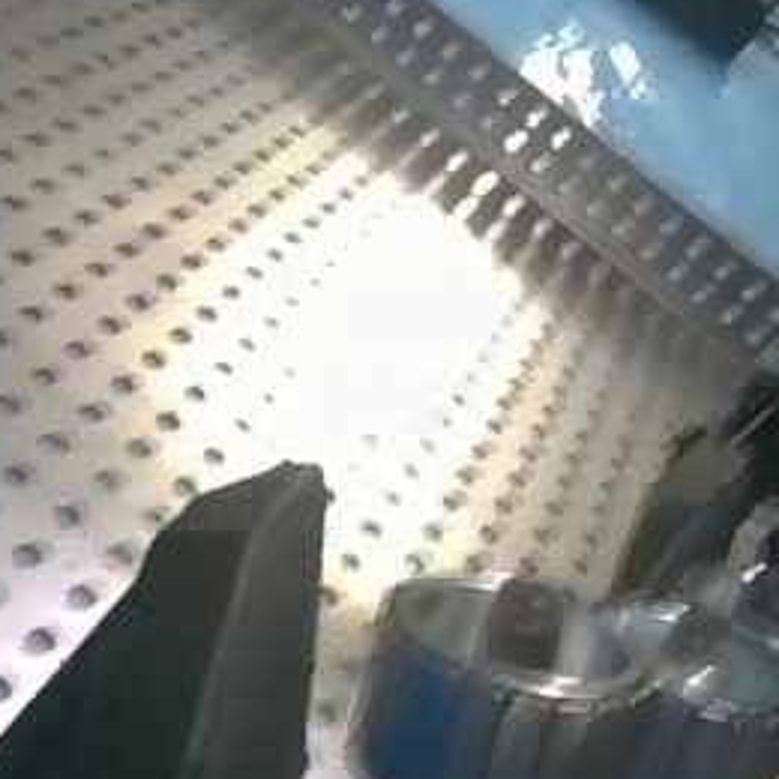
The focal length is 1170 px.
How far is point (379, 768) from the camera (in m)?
0.153
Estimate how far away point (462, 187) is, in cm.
47.0
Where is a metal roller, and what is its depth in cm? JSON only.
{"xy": [498, 714], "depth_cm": 14.5}
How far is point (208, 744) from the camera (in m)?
0.067
